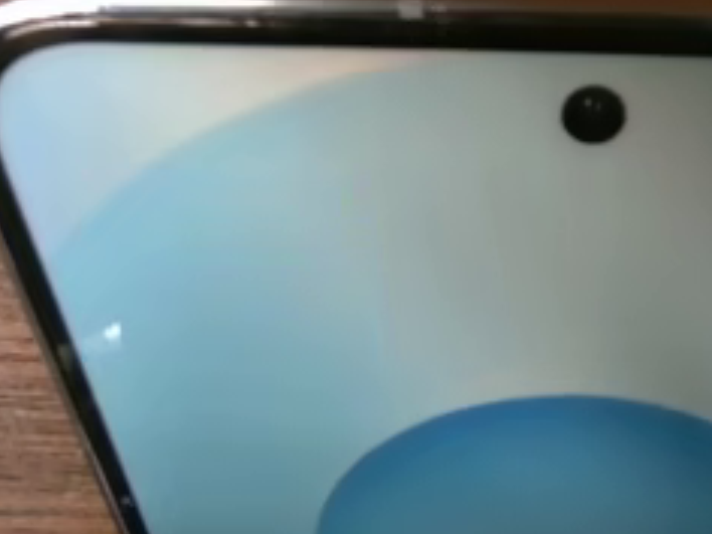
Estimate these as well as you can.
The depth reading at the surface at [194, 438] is 0.070 m.
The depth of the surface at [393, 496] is 0.070 m.
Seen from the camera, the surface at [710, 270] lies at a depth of 0.056 m.
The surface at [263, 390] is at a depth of 0.066 m.
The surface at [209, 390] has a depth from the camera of 0.067 m.
